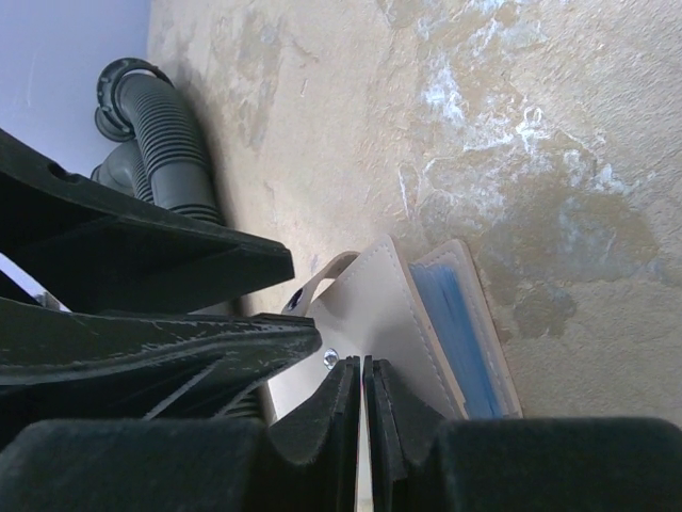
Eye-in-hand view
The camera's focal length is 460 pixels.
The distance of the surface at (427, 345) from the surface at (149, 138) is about 30.2 centimetres.
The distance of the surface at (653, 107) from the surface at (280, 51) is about 21.6 centimetres.
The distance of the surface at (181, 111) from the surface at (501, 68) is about 30.2 centimetres.
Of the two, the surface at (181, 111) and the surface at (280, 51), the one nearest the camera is the surface at (280, 51).
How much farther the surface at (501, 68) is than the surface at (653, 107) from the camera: 3.7 centimetres.
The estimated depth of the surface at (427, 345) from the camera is 13.7 centimetres.
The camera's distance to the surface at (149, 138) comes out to 35.8 centimetres.
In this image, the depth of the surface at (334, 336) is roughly 17.4 centimetres.
